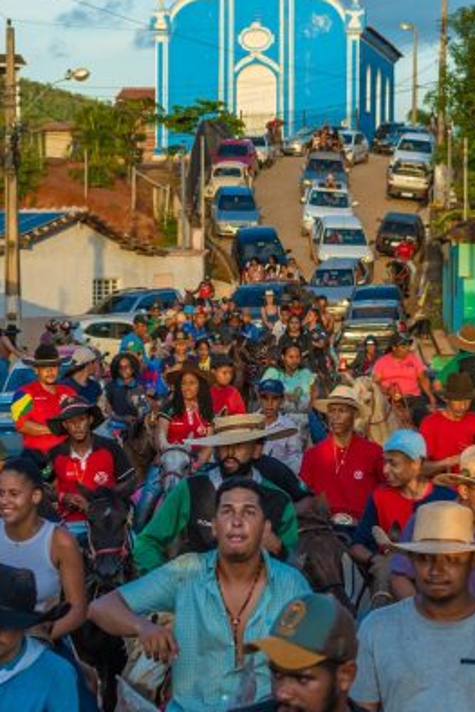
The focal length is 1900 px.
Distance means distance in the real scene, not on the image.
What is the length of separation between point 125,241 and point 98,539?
1869 inches

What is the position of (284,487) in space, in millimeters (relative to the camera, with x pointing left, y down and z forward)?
(-262, 732, 10578)

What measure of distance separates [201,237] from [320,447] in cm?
5110

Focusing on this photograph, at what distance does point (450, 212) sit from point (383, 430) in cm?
4378

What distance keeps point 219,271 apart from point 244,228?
290 centimetres

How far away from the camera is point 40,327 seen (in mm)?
52744

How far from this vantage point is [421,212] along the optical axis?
71.0m

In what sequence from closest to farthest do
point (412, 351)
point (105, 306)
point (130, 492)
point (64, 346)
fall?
point (130, 492)
point (412, 351)
point (64, 346)
point (105, 306)

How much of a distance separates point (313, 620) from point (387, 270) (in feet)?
180

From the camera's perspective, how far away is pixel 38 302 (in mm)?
56696

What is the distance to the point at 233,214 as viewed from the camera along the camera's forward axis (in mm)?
64626

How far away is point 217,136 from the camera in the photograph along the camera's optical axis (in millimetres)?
80202

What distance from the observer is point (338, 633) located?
478cm

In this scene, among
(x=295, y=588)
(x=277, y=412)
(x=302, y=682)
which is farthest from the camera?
(x=277, y=412)

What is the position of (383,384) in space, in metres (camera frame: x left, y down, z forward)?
(-1.50, 0.29, 19.46)

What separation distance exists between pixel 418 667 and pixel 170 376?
9.41 m

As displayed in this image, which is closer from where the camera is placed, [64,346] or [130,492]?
[130,492]

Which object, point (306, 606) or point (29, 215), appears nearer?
point (306, 606)

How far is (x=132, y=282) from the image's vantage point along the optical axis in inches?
2342

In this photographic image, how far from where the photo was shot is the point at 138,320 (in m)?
31.2

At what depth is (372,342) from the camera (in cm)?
2405

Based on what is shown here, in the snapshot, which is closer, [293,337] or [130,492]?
[130,492]

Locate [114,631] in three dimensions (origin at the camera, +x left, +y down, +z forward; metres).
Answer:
(0.46, 1.03, 7.06)
